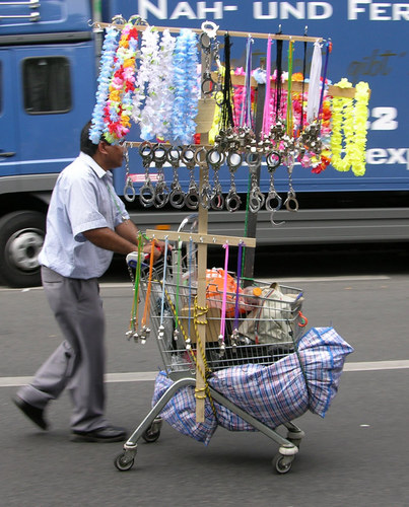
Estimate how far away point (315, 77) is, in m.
3.88
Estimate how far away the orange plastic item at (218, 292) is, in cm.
398.4
